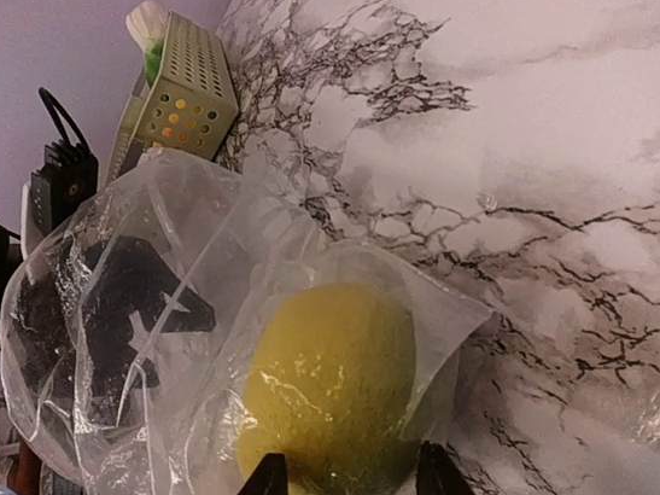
The range from the camera to pixel (80, 494) is 803 millimetres.
Pixel (153, 5) appears at a camera distance of 451 millimetres.
Between pixel (307, 76) and pixel (574, 173), the one lying at greater depth is pixel (307, 76).
